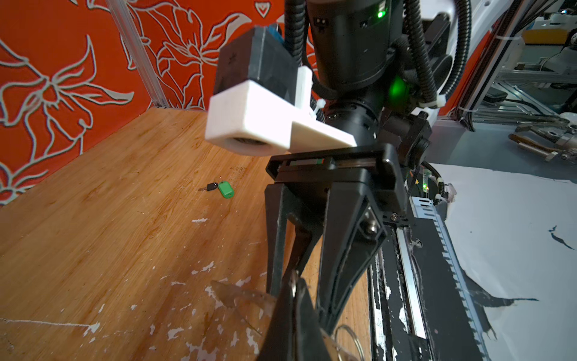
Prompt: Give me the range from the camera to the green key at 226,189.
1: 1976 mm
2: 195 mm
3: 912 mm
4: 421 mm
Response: 4

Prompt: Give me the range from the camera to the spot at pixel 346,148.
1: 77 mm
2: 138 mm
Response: 2

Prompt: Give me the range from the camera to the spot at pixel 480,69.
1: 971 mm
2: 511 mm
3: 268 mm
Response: 2

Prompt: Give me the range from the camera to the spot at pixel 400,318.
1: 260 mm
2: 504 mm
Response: 1

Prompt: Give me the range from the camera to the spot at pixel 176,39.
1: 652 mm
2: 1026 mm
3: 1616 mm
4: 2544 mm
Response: 1

